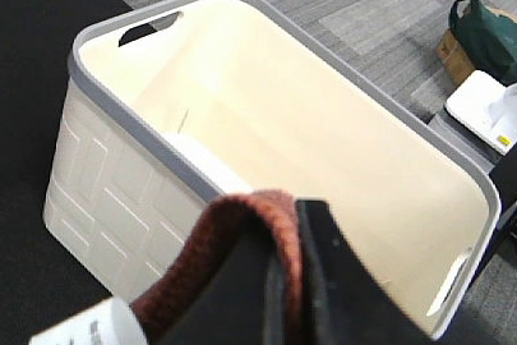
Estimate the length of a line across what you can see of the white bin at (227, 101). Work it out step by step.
Real size ≈ 39.0 cm
Edges: (61, 129), (488, 181)
Apparent size = √((488 - 61)² + (181 - 129)²) = 430 px
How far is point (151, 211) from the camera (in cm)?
50.2
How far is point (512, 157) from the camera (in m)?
1.412
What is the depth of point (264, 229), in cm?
10.2
